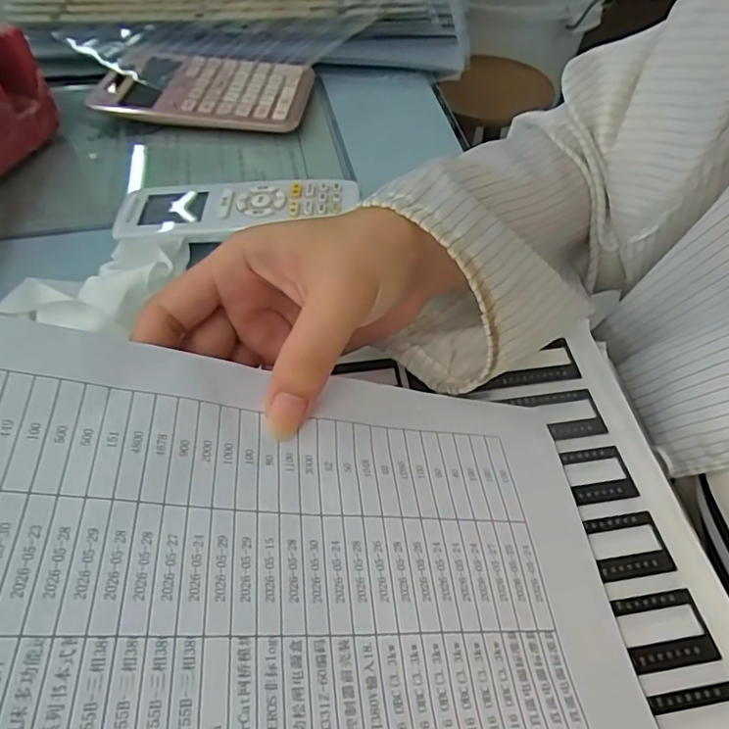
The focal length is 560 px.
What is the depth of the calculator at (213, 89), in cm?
50.4
